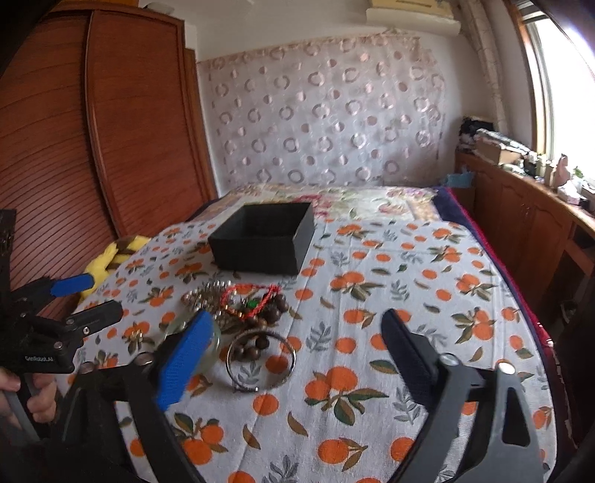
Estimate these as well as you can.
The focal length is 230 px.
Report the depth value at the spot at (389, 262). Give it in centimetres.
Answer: I'd say 29.9 centimetres.
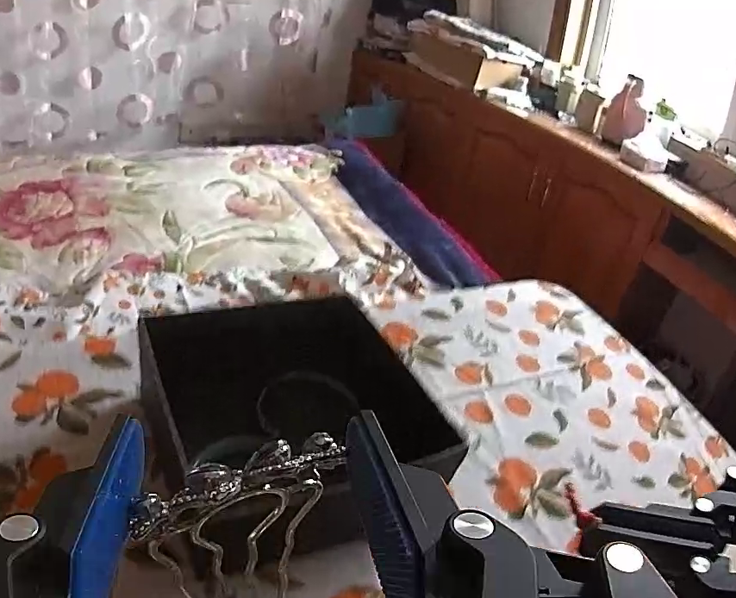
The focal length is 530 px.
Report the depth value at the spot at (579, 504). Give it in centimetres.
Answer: I'd say 29.4 centimetres.
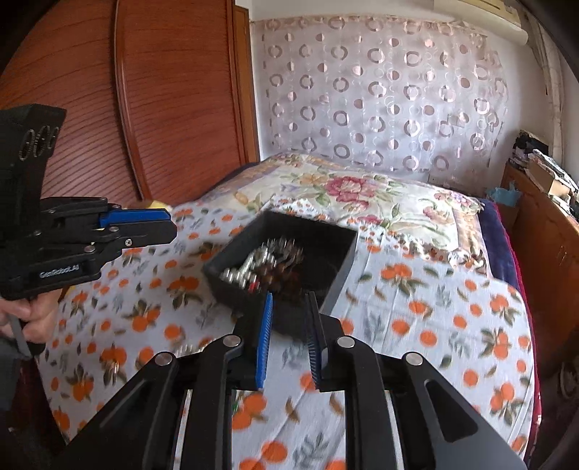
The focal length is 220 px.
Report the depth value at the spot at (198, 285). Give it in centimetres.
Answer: I'd say 27.0 centimetres.
